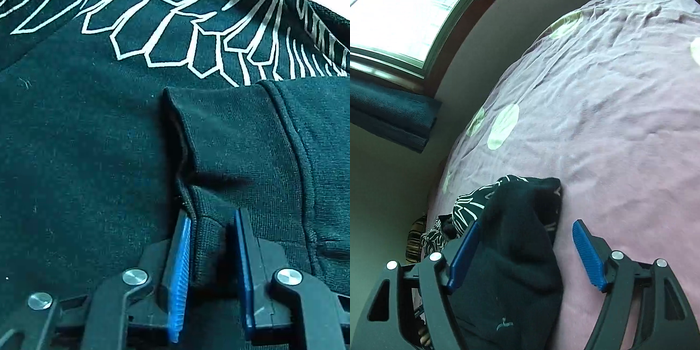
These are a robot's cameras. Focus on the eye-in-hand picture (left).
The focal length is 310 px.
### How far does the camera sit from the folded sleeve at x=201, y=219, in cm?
12.2 centimetres

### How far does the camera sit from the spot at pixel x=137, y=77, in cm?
14.9 centimetres

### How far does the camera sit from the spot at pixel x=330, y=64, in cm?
20.4 centimetres

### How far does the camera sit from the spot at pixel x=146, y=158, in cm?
13.5 centimetres

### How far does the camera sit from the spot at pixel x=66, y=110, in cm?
13.1 centimetres

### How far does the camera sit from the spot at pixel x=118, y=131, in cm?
13.5 centimetres

